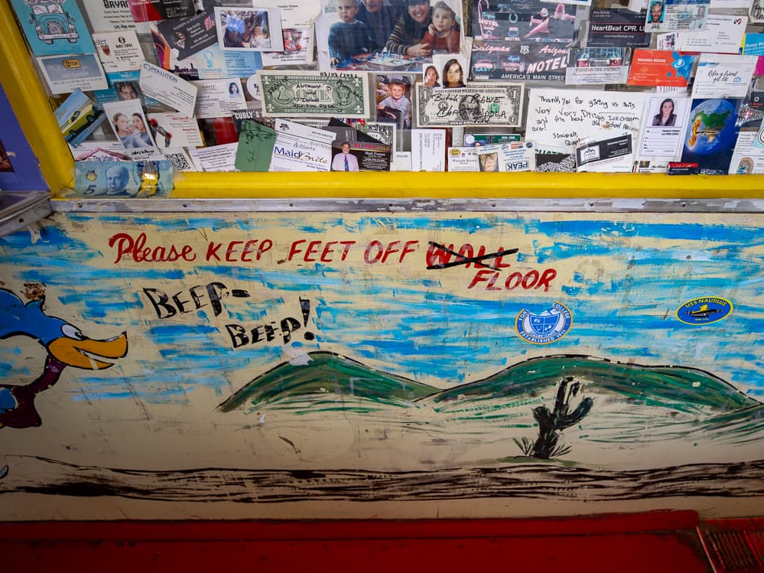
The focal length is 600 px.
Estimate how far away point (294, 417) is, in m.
1.131
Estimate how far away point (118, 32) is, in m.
0.824
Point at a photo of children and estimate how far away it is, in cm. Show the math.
Position in the image: (388, 30)
Edges: (316, 39), (459, 19)
Apparent size = √((459 − 316)² + (39 − 19)²) = 144 px
Real size ≈ 19.8 cm
Depth = focal length × real size / apparent size = 600 × 19.8 / 144 = 82.5 cm
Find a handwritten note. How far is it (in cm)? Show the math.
Position in the image: (582, 115)
Edges: (528, 119), (643, 111)
Apparent size = √((643 − 528)² + (119 − 111)²) = 115 px
Real size ≈ 17.2 cm
Depth = focal length × real size / apparent size = 600 × 17.2 / 115 = 89.7 cm
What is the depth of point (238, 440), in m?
1.158
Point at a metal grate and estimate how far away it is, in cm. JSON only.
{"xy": [753, 549], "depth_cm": 124.6}
